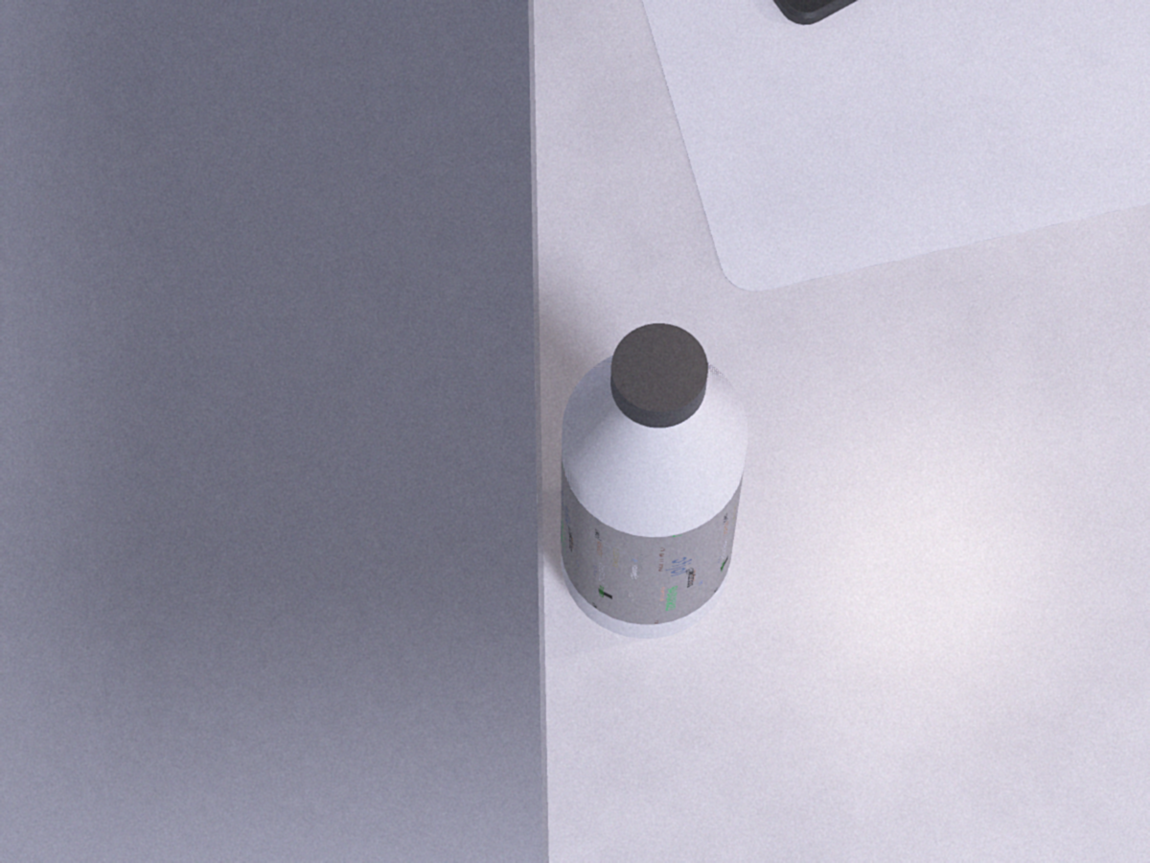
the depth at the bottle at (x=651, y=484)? 1.05 m
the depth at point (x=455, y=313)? 2.10 m
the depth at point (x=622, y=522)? 1.07 m
